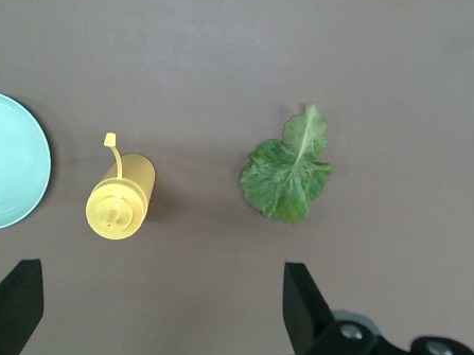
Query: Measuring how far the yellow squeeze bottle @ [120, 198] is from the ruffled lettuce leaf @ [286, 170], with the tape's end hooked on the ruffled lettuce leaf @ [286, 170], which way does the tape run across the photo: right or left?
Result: left
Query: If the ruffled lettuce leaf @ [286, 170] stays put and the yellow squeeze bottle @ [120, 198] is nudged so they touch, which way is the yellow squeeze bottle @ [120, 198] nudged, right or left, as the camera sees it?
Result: right
